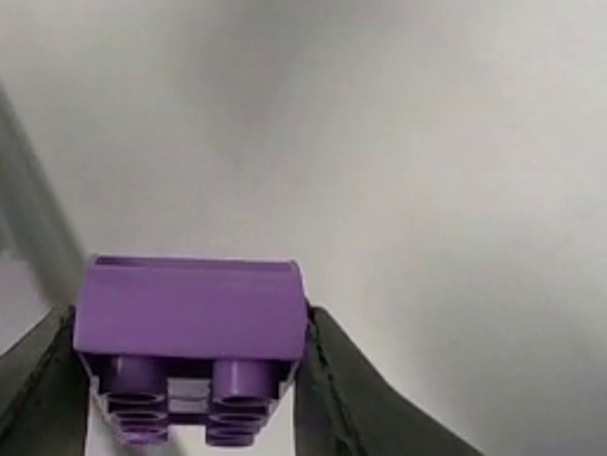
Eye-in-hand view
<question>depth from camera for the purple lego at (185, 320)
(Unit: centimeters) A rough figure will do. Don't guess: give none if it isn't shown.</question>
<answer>13 cm</answer>
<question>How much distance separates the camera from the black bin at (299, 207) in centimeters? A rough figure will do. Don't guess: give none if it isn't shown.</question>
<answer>none</answer>
